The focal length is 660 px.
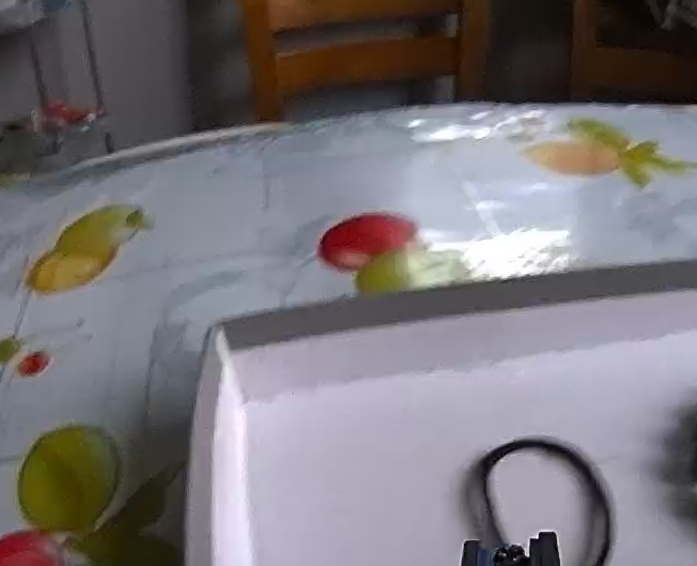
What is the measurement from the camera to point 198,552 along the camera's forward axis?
0.500 ft

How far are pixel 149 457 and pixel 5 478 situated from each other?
0.209 feet

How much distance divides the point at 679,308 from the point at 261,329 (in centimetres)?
16.2

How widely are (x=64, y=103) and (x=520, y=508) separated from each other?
44.54 inches

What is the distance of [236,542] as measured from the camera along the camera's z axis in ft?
0.59

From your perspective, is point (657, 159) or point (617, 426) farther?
point (657, 159)

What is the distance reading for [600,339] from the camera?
0.797ft

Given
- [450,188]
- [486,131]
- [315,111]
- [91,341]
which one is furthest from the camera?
[315,111]

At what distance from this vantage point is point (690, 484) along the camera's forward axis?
18.7 centimetres

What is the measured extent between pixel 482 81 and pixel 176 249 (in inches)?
36.29

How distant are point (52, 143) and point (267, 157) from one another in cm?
66.7

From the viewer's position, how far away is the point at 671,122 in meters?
0.44

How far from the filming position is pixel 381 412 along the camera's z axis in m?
0.23

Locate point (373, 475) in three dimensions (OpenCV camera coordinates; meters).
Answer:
(0.007, 0.062, 0.206)

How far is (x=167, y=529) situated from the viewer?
0.20 metres

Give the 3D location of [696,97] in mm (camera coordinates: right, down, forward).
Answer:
(587, -352, 1018)

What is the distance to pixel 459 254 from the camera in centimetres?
31.1

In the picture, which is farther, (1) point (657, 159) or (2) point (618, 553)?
(1) point (657, 159)

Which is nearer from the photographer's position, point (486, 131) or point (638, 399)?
point (638, 399)

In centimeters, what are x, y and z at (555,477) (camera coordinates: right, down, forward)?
(6.6, 6.2, 19.8)

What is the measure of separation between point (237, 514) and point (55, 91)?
3.573 feet

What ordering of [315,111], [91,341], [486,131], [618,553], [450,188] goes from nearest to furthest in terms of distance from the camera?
1. [618,553]
2. [91,341]
3. [450,188]
4. [486,131]
5. [315,111]

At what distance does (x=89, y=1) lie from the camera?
101.8 cm
